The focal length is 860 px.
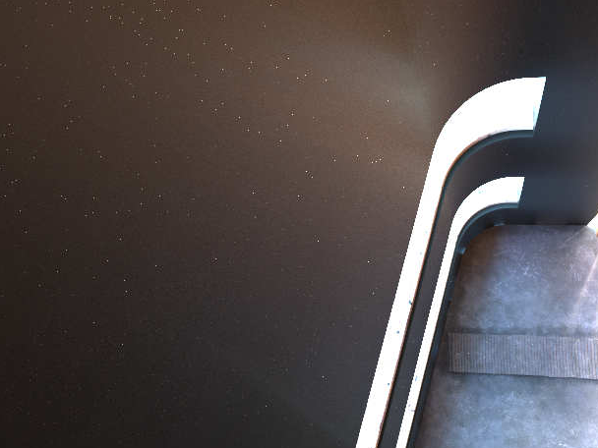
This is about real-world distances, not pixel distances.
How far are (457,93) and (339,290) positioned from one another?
1.96 m

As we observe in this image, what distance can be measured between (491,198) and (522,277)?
5.98ft

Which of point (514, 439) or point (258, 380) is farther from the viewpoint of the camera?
point (514, 439)

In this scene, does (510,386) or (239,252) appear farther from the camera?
(510,386)

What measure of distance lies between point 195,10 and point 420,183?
11.8ft

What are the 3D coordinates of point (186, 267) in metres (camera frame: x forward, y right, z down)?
(1.62, -0.21, 0.08)

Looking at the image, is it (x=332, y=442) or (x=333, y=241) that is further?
(x=332, y=442)

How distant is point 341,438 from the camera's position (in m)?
4.29

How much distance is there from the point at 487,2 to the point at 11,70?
10.4 feet

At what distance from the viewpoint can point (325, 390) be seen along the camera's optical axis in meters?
3.48

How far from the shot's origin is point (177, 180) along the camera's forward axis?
1.46 m

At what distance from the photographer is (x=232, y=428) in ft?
7.44

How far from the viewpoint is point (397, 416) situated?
7204mm

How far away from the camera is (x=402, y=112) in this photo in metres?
3.59

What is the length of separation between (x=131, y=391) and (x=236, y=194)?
445 mm

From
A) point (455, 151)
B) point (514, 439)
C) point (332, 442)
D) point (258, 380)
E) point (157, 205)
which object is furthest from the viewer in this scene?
point (514, 439)

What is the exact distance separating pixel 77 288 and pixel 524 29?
138 inches

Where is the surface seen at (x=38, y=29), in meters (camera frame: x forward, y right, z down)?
(0.94, -0.29, -0.21)

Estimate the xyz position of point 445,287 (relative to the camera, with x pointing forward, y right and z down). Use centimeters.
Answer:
(961, 156, 65)

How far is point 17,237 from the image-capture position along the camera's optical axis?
103 centimetres

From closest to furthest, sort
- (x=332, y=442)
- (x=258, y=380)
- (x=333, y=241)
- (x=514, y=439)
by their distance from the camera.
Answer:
1. (x=258, y=380)
2. (x=333, y=241)
3. (x=332, y=442)
4. (x=514, y=439)

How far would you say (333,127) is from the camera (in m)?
2.46

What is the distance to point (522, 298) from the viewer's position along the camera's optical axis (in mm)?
11001
